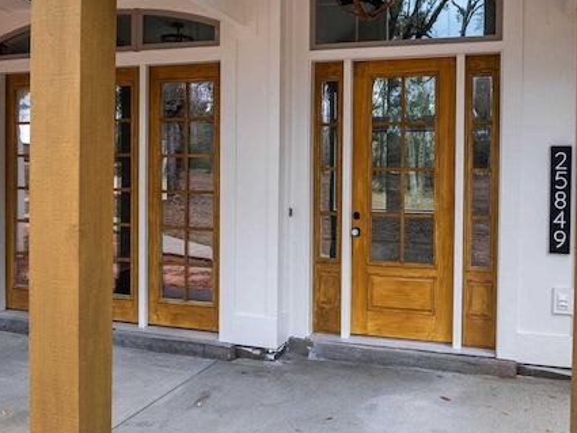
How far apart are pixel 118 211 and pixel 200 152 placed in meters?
0.87

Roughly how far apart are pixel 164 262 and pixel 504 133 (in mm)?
2692

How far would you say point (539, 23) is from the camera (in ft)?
12.5

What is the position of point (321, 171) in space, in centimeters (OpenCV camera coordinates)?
(24, -34, 445)

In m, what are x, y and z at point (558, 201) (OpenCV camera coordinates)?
(1.74, -0.10, 3.85)

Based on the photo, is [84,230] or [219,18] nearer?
[84,230]

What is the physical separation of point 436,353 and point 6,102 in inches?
160

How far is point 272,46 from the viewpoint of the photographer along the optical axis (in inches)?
165

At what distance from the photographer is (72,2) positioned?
7.72ft

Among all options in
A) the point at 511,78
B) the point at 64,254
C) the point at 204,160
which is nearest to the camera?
the point at 64,254

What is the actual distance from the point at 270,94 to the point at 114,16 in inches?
68.8

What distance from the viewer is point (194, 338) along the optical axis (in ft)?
14.7

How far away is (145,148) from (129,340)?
147 cm

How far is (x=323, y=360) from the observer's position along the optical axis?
14.2ft

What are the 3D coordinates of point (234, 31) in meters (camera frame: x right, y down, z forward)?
(-0.40, -1.35, 4.28)

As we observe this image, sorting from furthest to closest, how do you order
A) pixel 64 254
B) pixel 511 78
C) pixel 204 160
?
pixel 204 160 > pixel 511 78 > pixel 64 254

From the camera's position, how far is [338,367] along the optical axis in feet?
13.8

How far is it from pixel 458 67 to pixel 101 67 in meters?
2.52

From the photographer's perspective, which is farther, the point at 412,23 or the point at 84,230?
the point at 412,23

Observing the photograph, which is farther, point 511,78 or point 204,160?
point 204,160

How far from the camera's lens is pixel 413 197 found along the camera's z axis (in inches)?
167

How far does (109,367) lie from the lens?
2.65m

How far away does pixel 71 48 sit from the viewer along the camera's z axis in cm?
237
